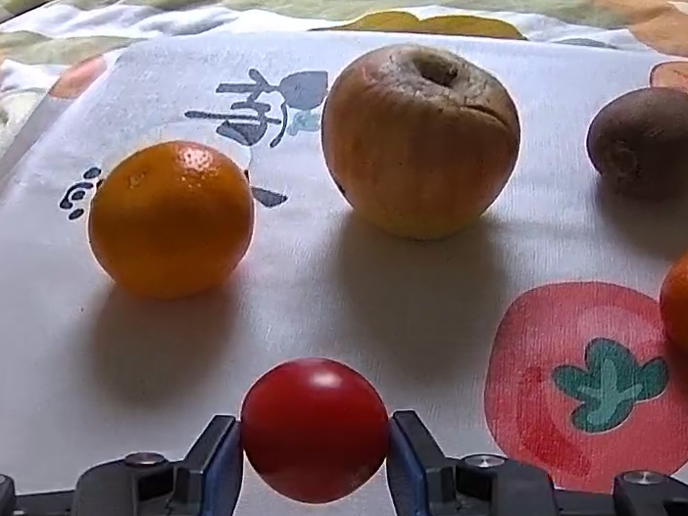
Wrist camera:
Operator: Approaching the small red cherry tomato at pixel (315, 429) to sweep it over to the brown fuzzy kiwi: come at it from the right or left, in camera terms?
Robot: left
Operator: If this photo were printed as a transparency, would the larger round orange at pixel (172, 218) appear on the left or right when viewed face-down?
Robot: right
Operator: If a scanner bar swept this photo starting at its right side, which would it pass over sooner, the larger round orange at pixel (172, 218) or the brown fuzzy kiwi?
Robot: the brown fuzzy kiwi
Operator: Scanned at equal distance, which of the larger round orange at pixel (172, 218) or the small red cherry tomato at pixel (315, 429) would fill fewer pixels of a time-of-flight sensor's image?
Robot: the small red cherry tomato
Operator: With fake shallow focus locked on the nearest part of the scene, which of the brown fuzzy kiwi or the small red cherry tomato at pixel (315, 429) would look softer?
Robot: the brown fuzzy kiwi
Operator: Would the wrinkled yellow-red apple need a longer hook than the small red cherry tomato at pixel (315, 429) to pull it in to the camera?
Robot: yes
